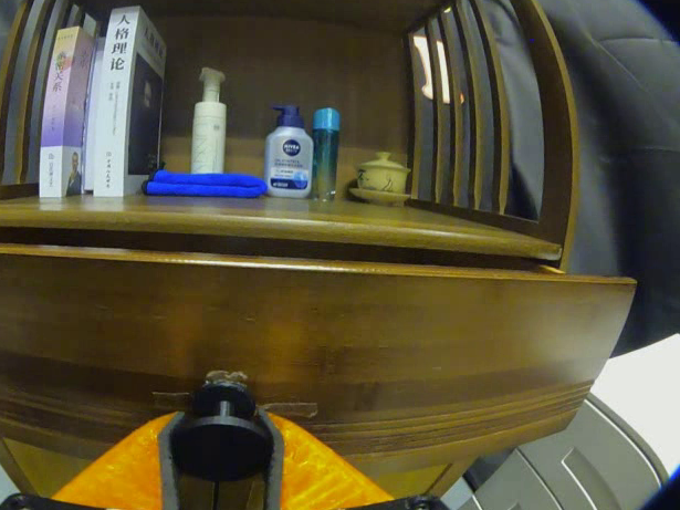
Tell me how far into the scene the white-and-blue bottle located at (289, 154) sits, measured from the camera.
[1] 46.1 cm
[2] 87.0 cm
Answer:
1
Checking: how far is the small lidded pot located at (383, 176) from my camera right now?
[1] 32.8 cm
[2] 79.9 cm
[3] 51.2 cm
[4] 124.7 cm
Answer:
3
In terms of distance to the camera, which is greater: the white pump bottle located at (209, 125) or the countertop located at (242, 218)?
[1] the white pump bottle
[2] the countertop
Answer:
1
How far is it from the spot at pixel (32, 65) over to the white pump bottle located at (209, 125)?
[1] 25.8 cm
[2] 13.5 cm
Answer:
1
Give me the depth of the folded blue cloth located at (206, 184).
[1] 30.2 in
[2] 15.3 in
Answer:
2
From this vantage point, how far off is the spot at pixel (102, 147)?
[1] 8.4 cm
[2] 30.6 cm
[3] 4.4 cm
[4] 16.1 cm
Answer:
2
